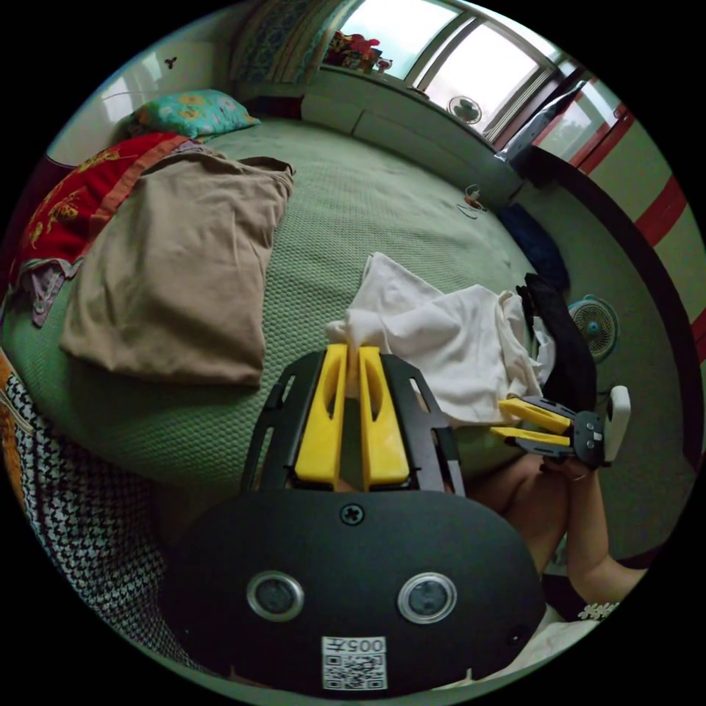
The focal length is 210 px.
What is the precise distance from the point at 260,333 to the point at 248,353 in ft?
0.075

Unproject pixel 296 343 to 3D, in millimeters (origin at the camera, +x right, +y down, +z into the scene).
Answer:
(-70, -17, 233)

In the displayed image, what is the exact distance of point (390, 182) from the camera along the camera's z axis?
1.786 ft

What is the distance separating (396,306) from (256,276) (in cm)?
19.0

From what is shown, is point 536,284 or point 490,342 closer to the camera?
point 490,342

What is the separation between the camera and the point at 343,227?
32.7 cm

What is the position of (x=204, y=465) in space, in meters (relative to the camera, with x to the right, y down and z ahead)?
(-0.157, 0.110, 0.162)

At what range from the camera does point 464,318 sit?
1.083 feet

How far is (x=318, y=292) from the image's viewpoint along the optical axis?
262mm

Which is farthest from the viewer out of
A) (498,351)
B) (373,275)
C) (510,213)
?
(510,213)

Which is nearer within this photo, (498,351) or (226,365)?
(226,365)

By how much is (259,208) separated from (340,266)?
144mm

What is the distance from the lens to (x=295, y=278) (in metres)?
0.253

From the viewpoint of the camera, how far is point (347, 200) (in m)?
0.373

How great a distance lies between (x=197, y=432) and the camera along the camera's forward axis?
0.163 metres

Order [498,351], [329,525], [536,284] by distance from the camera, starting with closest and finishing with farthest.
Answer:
[329,525]
[498,351]
[536,284]

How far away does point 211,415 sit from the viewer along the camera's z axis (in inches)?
6.81

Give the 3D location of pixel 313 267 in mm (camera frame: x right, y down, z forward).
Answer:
(-60, -128, 272)

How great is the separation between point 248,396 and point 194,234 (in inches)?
7.40

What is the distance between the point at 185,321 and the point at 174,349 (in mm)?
28

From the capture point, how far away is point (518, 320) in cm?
37.9

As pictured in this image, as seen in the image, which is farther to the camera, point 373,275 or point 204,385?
point 373,275

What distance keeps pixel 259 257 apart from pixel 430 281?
30.4 cm
